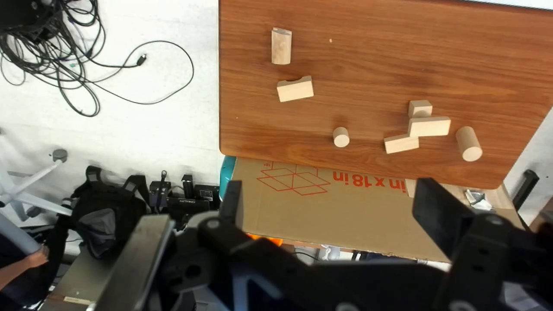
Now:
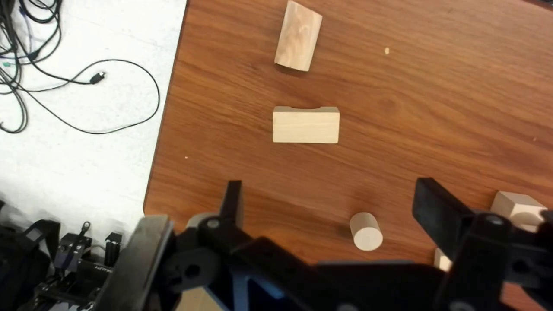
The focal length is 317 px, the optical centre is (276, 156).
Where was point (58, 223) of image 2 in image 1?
[143, 176]
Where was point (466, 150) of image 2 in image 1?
[387, 83]
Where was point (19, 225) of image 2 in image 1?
[116, 183]
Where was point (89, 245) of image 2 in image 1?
[170, 187]
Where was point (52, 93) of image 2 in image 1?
[111, 80]
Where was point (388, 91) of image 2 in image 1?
[336, 61]
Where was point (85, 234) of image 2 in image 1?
[165, 179]
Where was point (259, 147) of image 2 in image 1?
[274, 104]
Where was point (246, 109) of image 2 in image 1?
[262, 86]
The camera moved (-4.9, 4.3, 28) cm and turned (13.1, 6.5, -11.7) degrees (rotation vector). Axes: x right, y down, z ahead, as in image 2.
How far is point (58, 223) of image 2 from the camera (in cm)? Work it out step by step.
Same point in image 1: (143, 176)
Lens distortion: small
With the camera's turn undone = (143, 176) rotated by (-13.1, -6.5, 11.7) degrees = (84, 220)
Parallax in x = 84 - 58 = 26 px
Pixels from centre = 84 - 276 = -192 px
Depth = (focal length * move right - pixels from centre * move ahead) / parallax = (317 * (-4.9) - (-192) * 28) / 26 = (-1553.3 - (-5376)) / 26 = 3822.7 / 26 = 147.0 cm
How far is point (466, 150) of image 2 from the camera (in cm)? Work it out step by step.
Same point in image 1: (387, 83)
Lens distortion: small
With the camera's turn undone = (387, 83) rotated by (-13.1, -6.5, 11.7) degrees = (351, 177)
Parallax in x = 351 - 466 = -115 px
Pixels from centre = 351 - 276 = 75 px
Depth = (focal length * move right - pixels from centre * move ahead) / parallax = (317 * (-4.9) - 75 * 28) / (-115) = (-1553.3 - 2100) / (-115) = -3653.3 / (-115) = 31.8 cm
